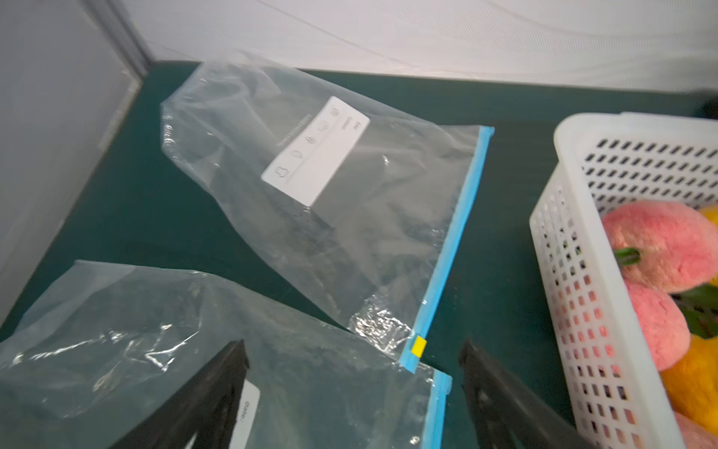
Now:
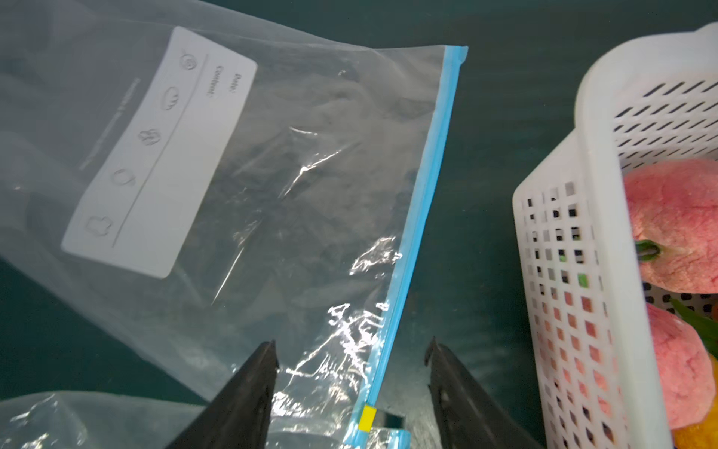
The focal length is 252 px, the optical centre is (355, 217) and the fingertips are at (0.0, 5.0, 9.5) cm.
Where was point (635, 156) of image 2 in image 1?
[614, 201]
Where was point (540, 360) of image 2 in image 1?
[558, 332]
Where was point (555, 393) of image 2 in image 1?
[574, 353]
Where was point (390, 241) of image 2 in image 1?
[442, 225]
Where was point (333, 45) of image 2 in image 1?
[411, 120]
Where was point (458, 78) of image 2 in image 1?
[489, 143]
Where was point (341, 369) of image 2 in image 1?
[403, 305]
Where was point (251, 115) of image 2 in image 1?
[363, 143]
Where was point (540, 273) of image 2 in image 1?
[552, 260]
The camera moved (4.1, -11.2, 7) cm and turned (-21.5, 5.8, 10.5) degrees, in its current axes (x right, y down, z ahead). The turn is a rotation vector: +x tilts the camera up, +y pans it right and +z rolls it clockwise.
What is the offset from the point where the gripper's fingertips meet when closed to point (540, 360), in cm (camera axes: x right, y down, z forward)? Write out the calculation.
Same point in image 1: (558, 332)
Lens distortion: small
Corrected for the turn = (558, 332) rotated by (21.5, -5.8, -10.5) degrees = (515, 196)
Parallax in y = 196 − 360 = -164 px
Pixels from centre = 196 − 217 = -21 px
Depth = (focal length × move down − pixels from centre × move ahead) / parallax = (252 × (-11.2) − (-21) × 7) / (-164) = (-2822.4 − (-147)) / (-164) = -2675.4 / (-164) = 16.3 cm
Right of the camera ≈ 12.0 cm
Down from the camera ≈ 8.7 cm
From the fingertips = (right, down, depth) − fingertips = (12.0, 8.7, 16.3) − (0.0, 5.0, 9.5) = (12.0, 3.7, 6.8) cm
Between the fingers? no
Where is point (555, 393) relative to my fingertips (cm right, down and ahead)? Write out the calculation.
Same point in image 1: (574, 353)
Lens distortion: small
Corrected for the turn = (574, 353) rotated by (21.5, -5.8, -10.5) degrees = (526, 210)
Parallax in y = 210 − 393 = -183 px
Pixels from centre = 210 − 217 = -7 px
Depth = (focal length × move down − pixels from centre × move ahead) / parallax = (252 × (-11.2) − (-7) × 7) / (-183) = (-2822.4 − (-49)) / (-183) = -2773.4 / (-183) = 15.2 cm
Right of the camera ≈ 12.2 cm
Down from the camera ≈ 10.1 cm
From the fingertips = (right, down, depth) − fingertips = (12.2, 10.1, 15.2) − (0.0, 5.0, 9.5) = (12.2, 5.1, 5.7) cm
Between the fingers? no
